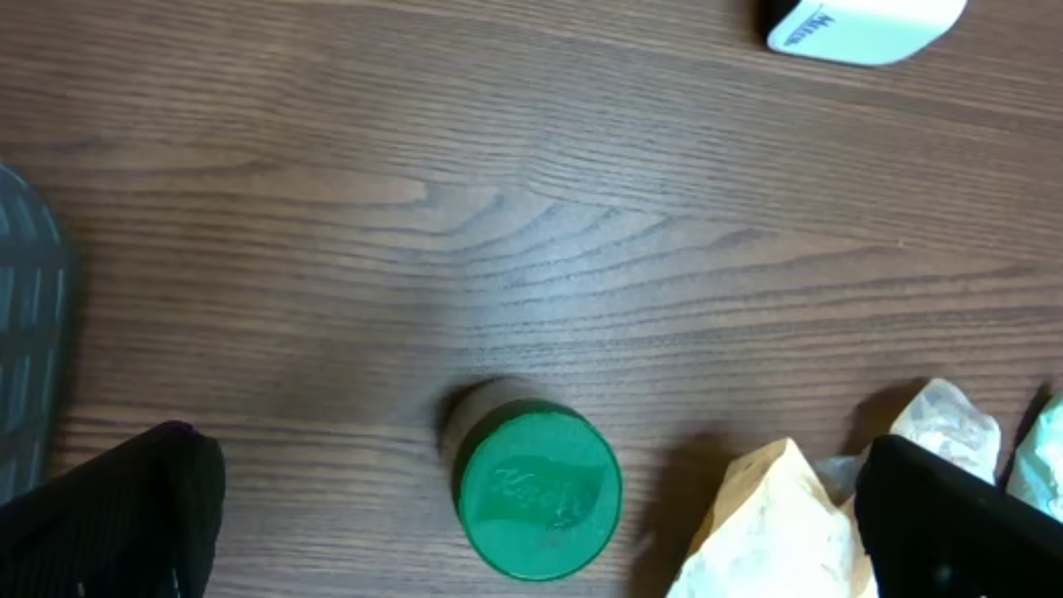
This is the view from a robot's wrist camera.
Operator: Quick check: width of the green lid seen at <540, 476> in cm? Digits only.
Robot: 6.4
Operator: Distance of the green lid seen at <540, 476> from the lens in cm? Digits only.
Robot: 25.9
